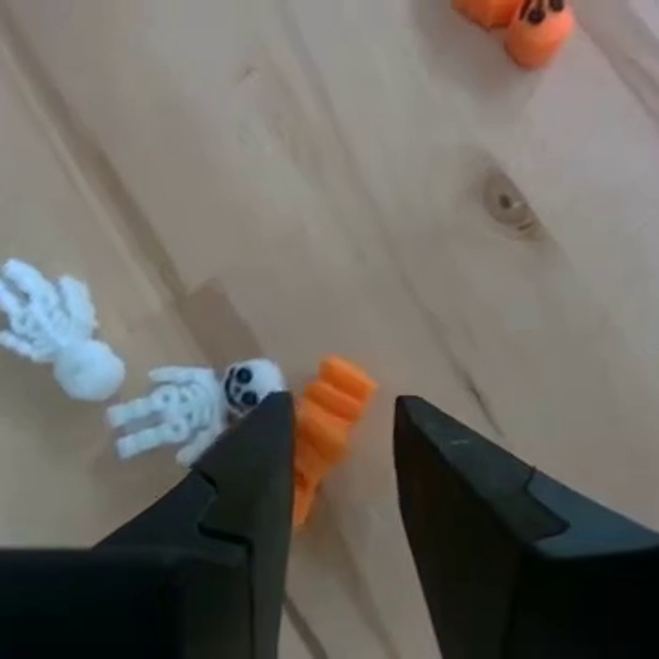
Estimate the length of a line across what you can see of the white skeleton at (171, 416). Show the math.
Actual span ≈ 3.0 cm
Endpoints: (122, 456), (239, 362)
Span in pixels = √((239 - 122)² + (456 - 362)²) = 150 px
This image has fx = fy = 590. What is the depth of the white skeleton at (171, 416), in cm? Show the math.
Distance = focal length · actual span / span in pixels = 590 · 3.0 / 150 = 11.8 cm
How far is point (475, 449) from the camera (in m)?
0.081
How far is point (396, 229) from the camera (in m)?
0.127
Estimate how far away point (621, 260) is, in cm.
12.1
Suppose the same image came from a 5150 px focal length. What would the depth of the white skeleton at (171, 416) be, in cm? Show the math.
Distance = focal length · actual span / span in pixels = 5150 · 3.0 / 150 = 103.0 cm
